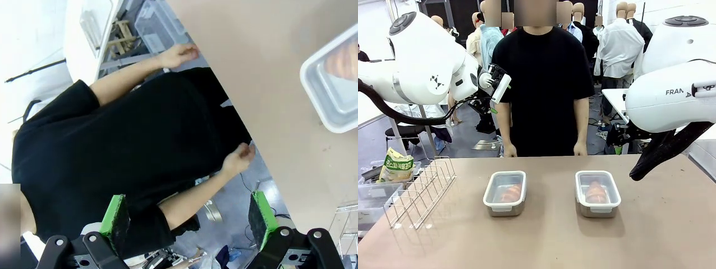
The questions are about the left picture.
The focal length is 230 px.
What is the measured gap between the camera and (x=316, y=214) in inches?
18.27

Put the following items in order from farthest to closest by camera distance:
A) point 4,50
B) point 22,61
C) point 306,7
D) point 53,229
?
point 22,61 > point 4,50 > point 53,229 > point 306,7

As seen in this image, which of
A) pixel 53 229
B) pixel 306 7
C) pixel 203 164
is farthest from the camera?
pixel 203 164

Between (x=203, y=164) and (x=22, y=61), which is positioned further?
(x=22, y=61)

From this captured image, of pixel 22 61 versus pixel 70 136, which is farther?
pixel 22 61

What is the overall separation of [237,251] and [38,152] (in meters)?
2.529

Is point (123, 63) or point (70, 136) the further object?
point (123, 63)

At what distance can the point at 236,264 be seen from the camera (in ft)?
7.431

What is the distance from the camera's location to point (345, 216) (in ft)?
1.299

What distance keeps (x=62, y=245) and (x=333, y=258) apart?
11.6 cm

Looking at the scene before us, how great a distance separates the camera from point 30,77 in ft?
7.081

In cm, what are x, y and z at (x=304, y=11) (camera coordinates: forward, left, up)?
(31.5, -22.4, 21.9)

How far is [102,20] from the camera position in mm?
883

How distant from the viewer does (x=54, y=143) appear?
0.470 meters

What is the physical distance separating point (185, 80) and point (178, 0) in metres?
0.228

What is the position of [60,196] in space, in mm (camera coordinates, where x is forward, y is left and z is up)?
(450, 269, -140)

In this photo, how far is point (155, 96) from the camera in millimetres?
582

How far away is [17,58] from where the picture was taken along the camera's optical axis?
1.770 meters

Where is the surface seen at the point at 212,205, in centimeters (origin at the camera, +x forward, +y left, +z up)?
(246.2, -37.8, -81.1)

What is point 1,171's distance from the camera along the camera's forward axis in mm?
3670

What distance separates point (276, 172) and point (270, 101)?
18.4 cm

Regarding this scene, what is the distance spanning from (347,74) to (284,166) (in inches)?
10.97

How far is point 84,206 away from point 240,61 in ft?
1.566
